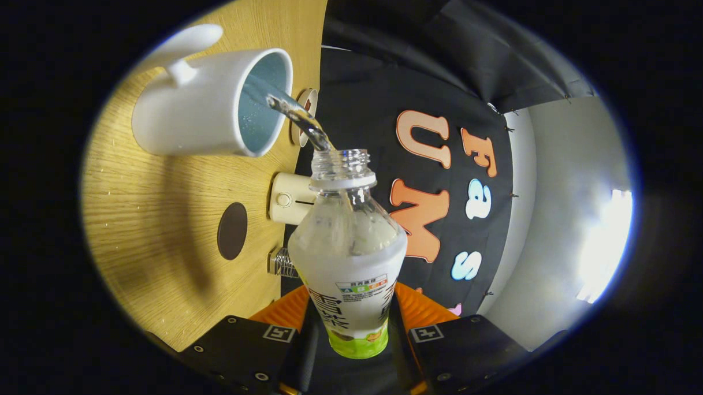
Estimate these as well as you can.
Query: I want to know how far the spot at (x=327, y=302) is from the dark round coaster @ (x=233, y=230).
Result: It's about 22.0 cm.
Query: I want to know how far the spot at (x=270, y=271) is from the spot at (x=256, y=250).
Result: It's about 12.1 cm.
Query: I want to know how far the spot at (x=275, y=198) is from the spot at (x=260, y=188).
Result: It's about 4.9 cm.
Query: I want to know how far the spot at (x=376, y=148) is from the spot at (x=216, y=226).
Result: It's about 62.8 cm.
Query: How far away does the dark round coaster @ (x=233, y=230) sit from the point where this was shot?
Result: Somewhere near 23.7 cm.
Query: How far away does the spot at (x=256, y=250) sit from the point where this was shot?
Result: Approximately 35.0 cm.
